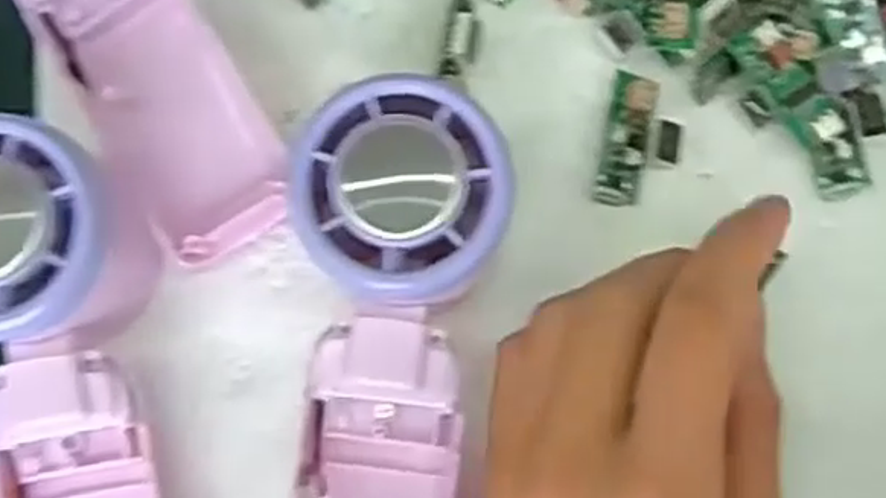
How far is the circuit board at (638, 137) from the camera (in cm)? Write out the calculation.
Edges: (653, 80), (629, 206)
Real size ≈ 3.8 cm
Size in the image = sqrt((653 - 629)^2 + (206 - 80)^2) = 128 px
Focal length ≈ 1020 px
Depth = focal length * real size / size in the image = 1020 * 3.8 / 128 = 30.3 cm
